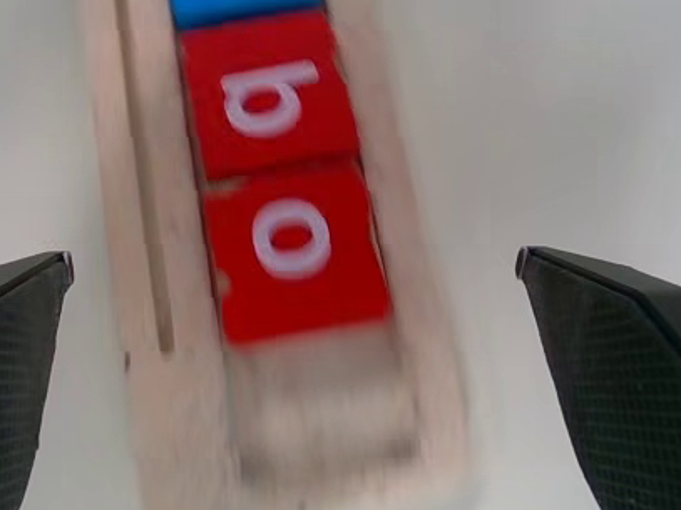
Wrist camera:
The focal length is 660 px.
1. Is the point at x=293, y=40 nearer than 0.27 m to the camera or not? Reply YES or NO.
YES
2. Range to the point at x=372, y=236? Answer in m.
It's 0.113 m away.
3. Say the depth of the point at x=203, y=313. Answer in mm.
Depth: 109 mm.
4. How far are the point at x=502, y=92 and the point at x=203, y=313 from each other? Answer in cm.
My estimate is 7.6 cm.
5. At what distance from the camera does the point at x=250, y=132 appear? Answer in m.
0.112 m, roughly.
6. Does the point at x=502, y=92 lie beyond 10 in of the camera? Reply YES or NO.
NO
